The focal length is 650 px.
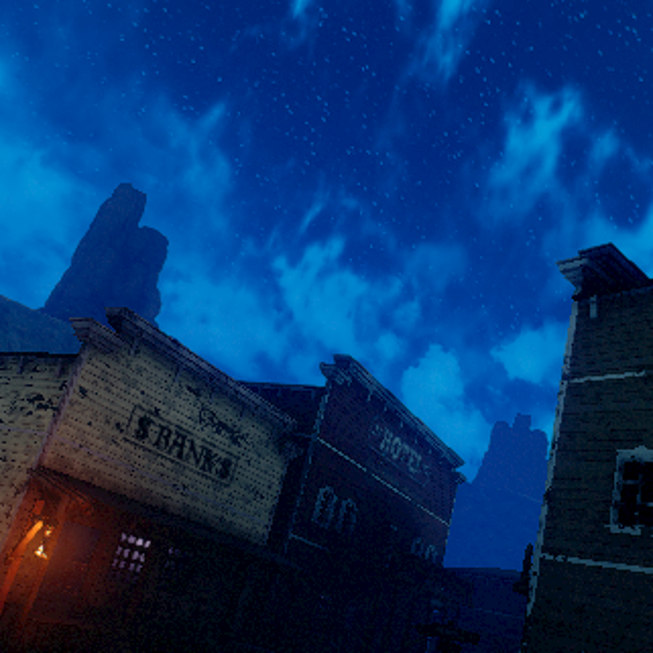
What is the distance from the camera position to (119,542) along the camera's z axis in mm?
17817

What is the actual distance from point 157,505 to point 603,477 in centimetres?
1243

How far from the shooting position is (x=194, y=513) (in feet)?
66.7

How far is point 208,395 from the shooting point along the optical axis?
21.0 meters

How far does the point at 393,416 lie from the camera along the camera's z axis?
1263 inches

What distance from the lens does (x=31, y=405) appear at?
17105mm

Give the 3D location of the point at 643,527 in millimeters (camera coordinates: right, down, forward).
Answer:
(5947, 3807, 12023)

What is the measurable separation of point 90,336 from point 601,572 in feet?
43.3

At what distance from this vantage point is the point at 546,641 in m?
12.5

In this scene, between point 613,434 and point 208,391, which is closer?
point 613,434

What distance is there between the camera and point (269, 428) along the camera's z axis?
2361 centimetres

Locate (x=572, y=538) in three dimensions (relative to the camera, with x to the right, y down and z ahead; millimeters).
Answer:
(5033, 4359, 13081)

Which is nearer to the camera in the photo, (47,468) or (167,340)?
(47,468)

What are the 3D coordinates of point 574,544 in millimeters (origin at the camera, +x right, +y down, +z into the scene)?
(5045, 4457, 12995)

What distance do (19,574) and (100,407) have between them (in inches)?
180

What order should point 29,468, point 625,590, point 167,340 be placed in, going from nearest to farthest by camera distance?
point 625,590, point 29,468, point 167,340

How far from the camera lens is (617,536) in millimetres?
12428

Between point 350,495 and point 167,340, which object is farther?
point 350,495

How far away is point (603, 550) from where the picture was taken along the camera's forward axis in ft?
41.0

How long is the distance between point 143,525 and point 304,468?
1069cm

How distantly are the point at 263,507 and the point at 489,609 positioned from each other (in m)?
23.1

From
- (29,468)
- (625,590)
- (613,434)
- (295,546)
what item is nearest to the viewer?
(625,590)

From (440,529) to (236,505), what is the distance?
18.7 m
